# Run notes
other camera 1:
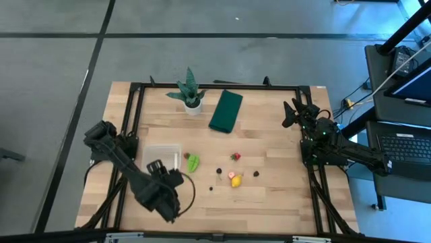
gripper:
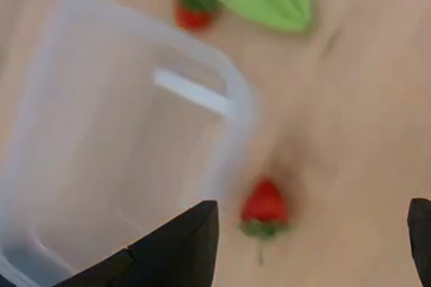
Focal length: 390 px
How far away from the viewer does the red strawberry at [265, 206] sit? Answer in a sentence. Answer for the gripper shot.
I'd say 27.3 cm.
